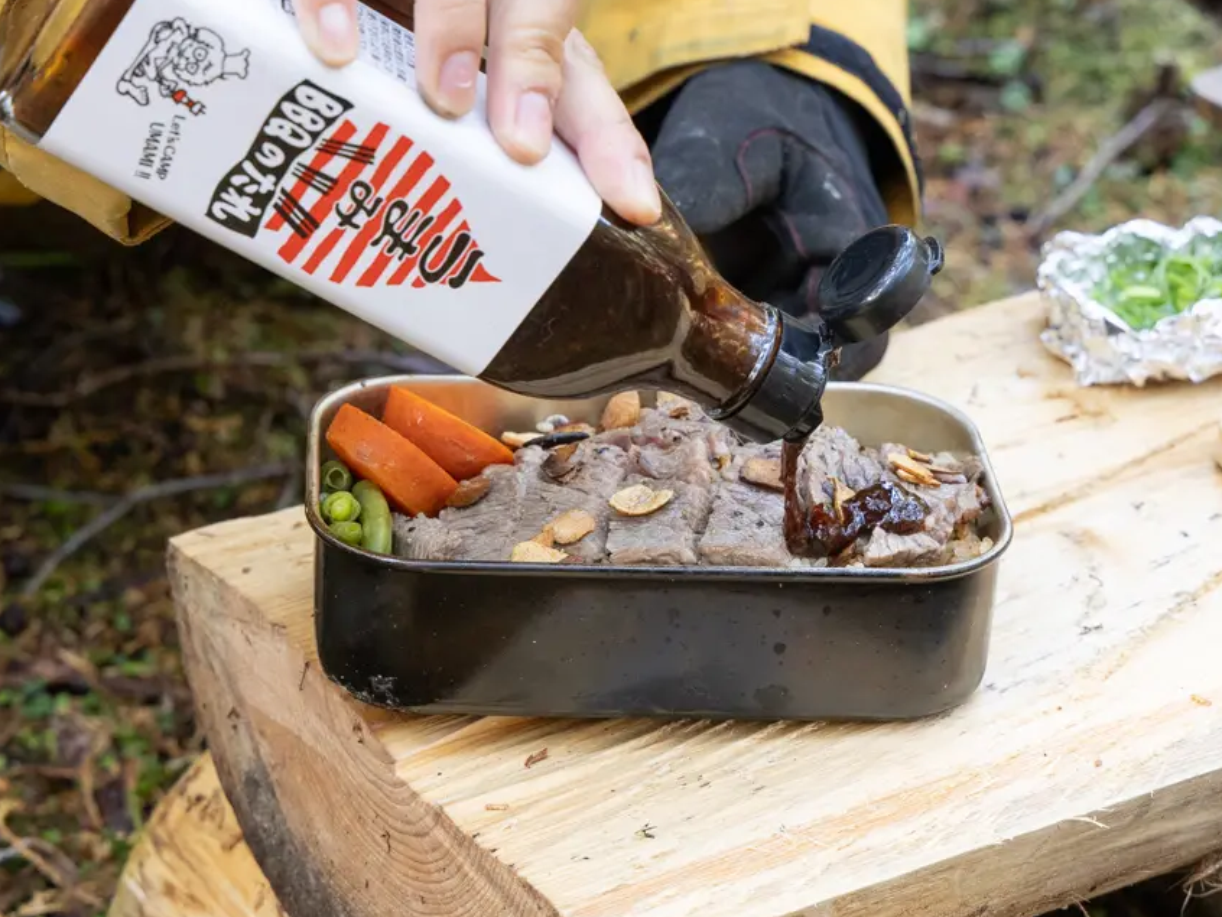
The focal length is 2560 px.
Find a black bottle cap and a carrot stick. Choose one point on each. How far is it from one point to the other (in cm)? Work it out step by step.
Black bottle cap: pixel (877, 282), depth ≈ 60.6 cm
Carrot stick: pixel (387, 462), depth ≈ 65.1 cm
Difference across the image ≈ 12.6 cm
Depth difference = 65.1 − 60.6 = 4.5 cm
Straight-line distance = √(difference across the image² + depth difference²) = √(12.6² + 4.5²) = 13.4 cm
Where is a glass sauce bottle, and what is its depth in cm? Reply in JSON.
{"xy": [545, 213], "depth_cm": 57.3}
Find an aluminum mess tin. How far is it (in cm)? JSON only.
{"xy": [655, 604], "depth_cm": 61.2}
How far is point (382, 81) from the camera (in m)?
0.562
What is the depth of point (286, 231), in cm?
56.8
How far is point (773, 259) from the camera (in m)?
0.777
